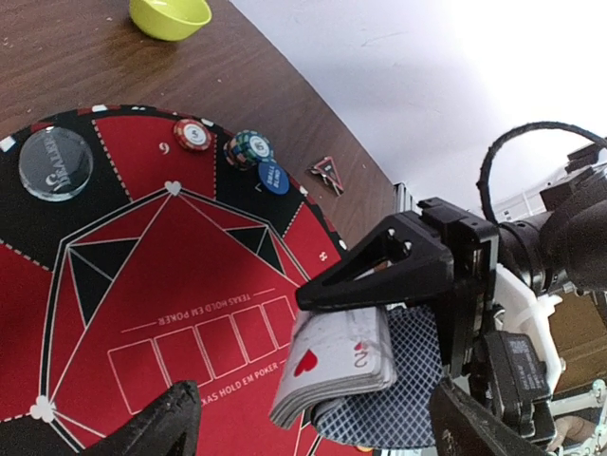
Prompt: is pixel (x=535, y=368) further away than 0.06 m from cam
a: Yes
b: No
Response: a

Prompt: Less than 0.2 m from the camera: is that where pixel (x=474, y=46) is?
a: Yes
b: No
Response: b

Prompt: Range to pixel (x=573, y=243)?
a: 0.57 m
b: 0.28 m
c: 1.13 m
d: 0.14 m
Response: d

